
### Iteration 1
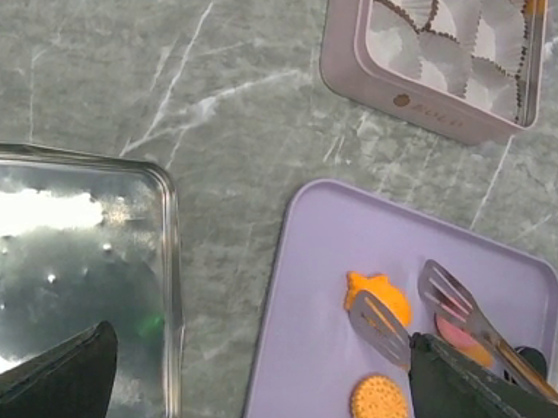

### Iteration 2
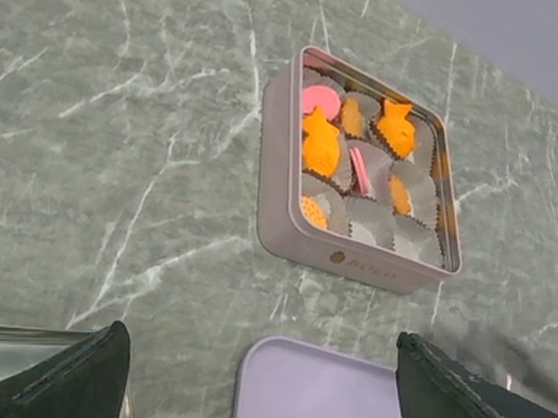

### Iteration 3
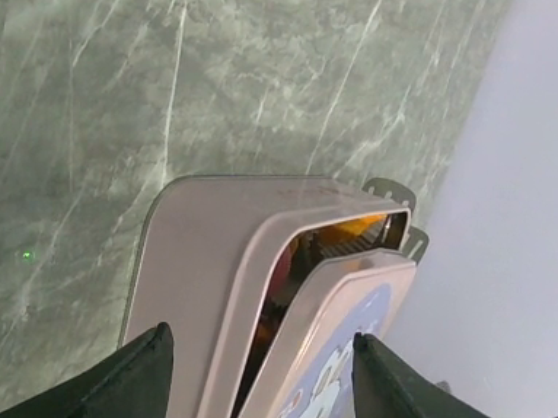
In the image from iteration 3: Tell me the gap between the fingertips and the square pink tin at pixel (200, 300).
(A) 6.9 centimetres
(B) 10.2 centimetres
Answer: (A) 6.9 centimetres
